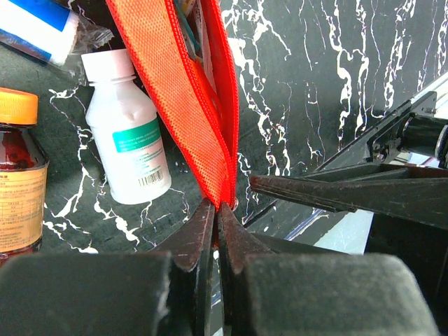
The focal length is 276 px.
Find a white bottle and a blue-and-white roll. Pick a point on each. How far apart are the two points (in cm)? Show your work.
White bottle: pixel (130, 137), depth ≈ 17.3 cm
Blue-and-white roll: pixel (39, 29), depth ≈ 14.3 cm
Difference in the image plane ≈ 6.6 cm
Depth difference = 17.3 − 14.3 = 3.0 cm
Total distance = √(difference in the image plane² + depth difference²) = √(6.6² + 3.0²) = 7.2 cm
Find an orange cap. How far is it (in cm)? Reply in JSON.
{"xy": [18, 107], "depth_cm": 14.5}
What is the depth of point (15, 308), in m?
0.030
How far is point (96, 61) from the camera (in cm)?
16.0
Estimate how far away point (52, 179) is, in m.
0.195
